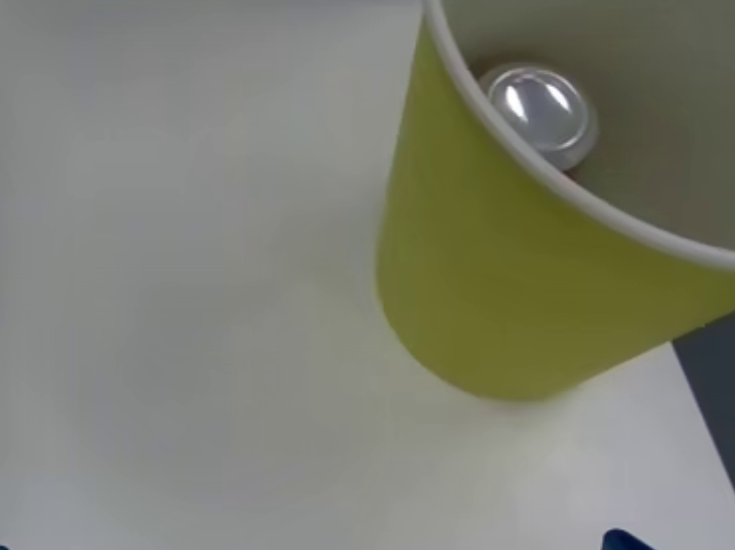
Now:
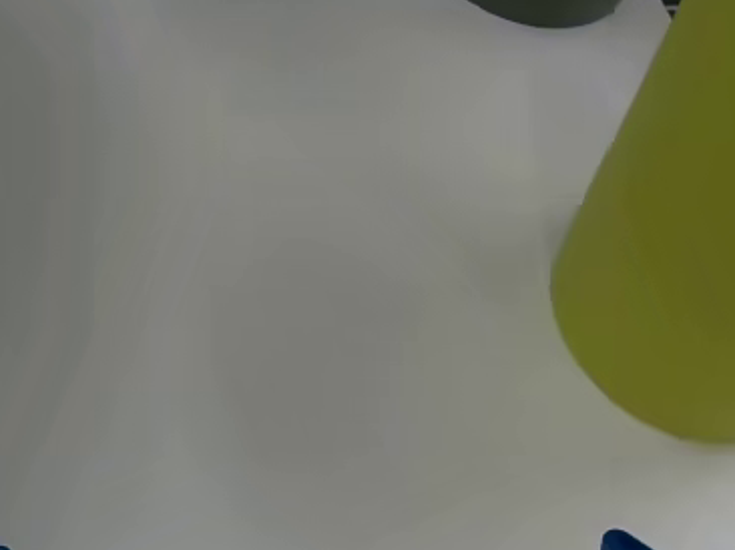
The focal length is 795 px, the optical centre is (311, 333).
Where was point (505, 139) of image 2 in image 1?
[337, 117]
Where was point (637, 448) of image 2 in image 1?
[451, 414]
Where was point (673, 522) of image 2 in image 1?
[481, 479]
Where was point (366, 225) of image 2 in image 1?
[200, 222]
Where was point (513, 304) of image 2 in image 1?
[339, 286]
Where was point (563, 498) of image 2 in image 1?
[381, 467]
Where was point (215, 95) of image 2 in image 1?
[51, 100]
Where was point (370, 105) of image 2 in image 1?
[205, 94]
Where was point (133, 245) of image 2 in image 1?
out of view
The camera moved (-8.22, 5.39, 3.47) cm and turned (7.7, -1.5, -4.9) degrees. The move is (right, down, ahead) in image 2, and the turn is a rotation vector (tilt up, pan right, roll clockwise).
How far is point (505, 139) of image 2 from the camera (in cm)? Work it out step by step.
Same point in image 1: (337, 117)
Lens distortion: small
With the camera's turn undone = (337, 117) rotated by (-7.7, 1.5, 4.9) degrees = (370, 232)
Shift in x = 370 - 505 = -135 px
Pixels from centre = 370 - 311 = 59 px
Depth = (focal length * move right - pixels from centre * move ahead) / shift = (795 * (-8.22) - 59 * 3.47) / (-135) = (-6534.9 - 204.73) / (-135) = -6739.63 / (-135) = 49.9 cm
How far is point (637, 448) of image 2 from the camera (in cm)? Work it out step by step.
Same point in image 1: (451, 414)
Lens distortion: small
With the camera's turn undone = (451, 414) rotated by (-7.7, 1.5, 4.9) degrees = (464, 538)
Shift in x = 464 - 637 = -173 px
Pixels from centre = 464 - 311 = 153 px
Depth = (focal length * move right - pixels from centre * move ahead) / shift = (795 * (-8.22) - 153 * 3.47) / (-173) = (-6534.9 - 530.91) / (-173) = -7065.81 / (-173) = 40.8 cm
